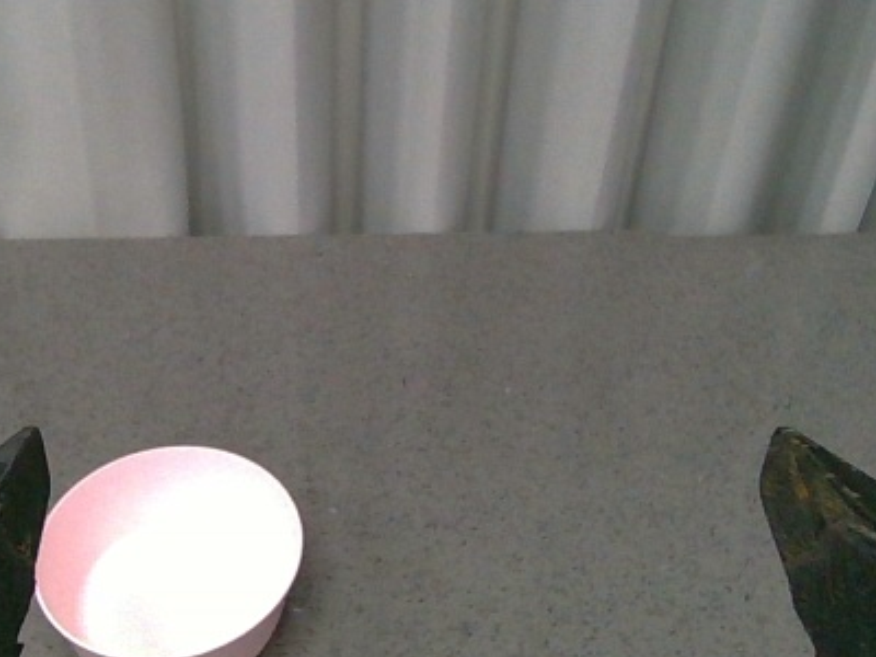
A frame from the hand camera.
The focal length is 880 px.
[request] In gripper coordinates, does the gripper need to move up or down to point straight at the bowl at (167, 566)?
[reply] down
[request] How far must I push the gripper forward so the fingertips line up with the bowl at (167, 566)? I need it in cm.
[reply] 22 cm
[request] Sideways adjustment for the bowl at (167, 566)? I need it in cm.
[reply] 8 cm left
